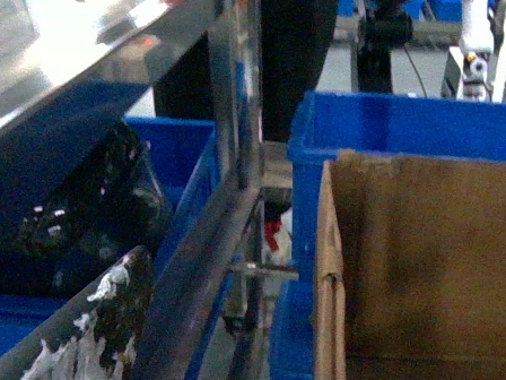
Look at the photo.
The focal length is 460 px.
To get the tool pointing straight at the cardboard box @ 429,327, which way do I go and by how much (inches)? Right 4.2 in, down 11.2 in.
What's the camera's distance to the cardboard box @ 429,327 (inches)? 16.7 in.
